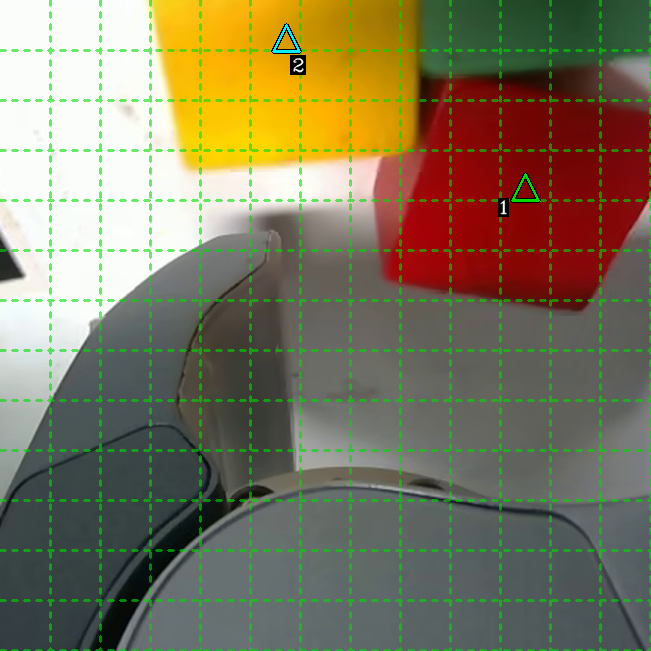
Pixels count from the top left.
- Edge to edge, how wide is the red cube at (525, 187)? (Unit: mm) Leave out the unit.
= 38
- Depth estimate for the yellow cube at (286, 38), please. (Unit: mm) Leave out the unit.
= 88
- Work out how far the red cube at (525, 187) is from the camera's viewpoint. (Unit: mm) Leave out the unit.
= 97
